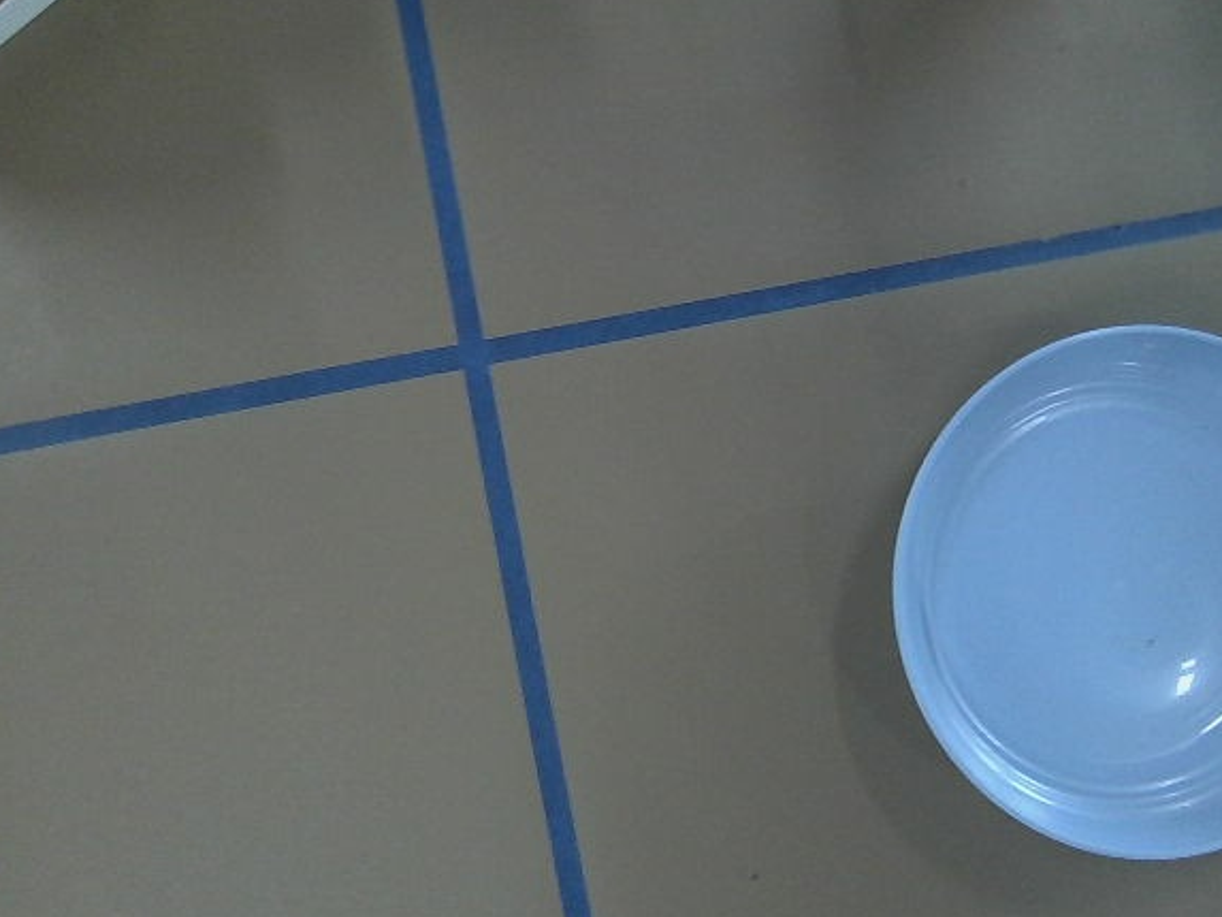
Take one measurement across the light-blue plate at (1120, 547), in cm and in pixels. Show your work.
Real size ≈ 20.4 cm
Edges: (1119, 327), (1119, 856)
Size in the image = 856 − 327 = 529 px
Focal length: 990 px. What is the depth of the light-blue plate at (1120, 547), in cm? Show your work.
Depth = focal length × real size ÷ size in the image = 990 × 20.4 ÷ 529 = 38.2 cm
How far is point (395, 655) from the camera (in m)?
0.37
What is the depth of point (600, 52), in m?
0.39
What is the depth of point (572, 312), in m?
0.38
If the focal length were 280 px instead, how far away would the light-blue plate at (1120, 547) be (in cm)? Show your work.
Depth = focal length × real size ÷ size in the image = 280 × 20.4 ÷ 529 = 10.8 cm
